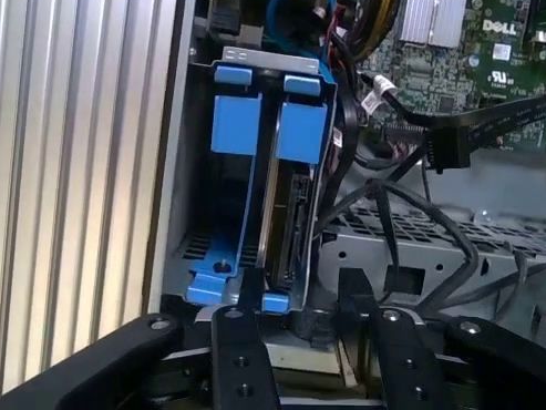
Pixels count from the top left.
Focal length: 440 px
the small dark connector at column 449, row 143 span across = 0.5 inches
